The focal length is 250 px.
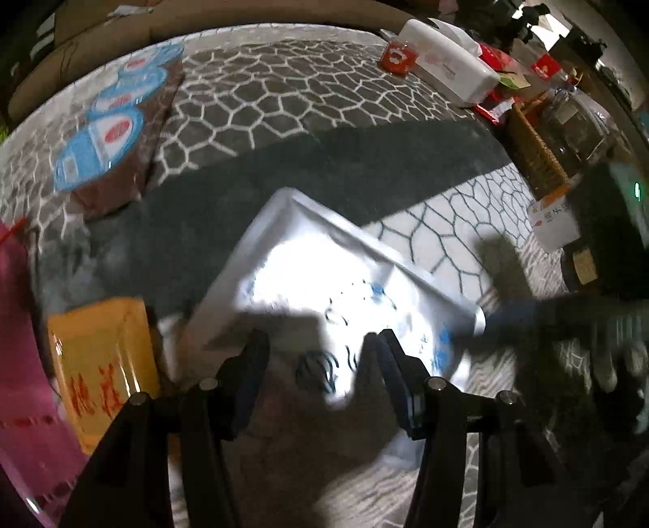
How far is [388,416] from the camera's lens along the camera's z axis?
0.419 ft

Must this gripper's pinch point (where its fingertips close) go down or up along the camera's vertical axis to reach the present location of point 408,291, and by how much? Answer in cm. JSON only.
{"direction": "up", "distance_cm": 2.3}

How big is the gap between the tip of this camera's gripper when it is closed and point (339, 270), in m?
0.038

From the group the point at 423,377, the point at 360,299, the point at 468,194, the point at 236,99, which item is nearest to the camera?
the point at 423,377

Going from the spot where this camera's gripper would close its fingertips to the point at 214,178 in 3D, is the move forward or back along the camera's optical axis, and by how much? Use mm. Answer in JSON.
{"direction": "forward", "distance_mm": 20}

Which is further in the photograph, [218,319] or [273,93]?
[273,93]

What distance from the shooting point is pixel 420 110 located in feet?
0.830

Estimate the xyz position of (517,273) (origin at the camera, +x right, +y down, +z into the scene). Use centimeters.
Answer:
(20.1, 0.2, 20.1)

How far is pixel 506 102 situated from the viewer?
1.044 feet

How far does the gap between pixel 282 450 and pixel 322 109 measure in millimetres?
267

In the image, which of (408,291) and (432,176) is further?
(432,176)

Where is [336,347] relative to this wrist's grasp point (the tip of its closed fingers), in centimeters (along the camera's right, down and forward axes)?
(0.7, 0.7, 0.2)

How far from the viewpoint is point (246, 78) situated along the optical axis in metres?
0.197

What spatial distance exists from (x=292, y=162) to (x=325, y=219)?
0.062 meters

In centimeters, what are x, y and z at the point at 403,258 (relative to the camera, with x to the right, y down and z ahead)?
(4.8, -0.8, 14.6)

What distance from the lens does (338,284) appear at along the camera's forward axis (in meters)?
0.139

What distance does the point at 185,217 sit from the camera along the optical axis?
13.7 cm

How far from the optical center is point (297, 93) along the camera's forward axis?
0.203m

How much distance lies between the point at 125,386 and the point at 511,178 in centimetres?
44.8

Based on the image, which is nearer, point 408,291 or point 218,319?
point 218,319

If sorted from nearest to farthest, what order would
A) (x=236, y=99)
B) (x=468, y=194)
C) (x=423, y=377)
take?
1. (x=423, y=377)
2. (x=236, y=99)
3. (x=468, y=194)

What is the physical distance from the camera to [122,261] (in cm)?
11.7

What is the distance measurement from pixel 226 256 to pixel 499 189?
308mm

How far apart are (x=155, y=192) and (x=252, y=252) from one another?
0.087 metres

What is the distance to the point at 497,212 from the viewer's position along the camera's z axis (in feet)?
0.729

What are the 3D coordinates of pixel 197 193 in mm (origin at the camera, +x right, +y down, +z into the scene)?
(-83, -51, 144)

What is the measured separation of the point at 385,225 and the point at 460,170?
141mm
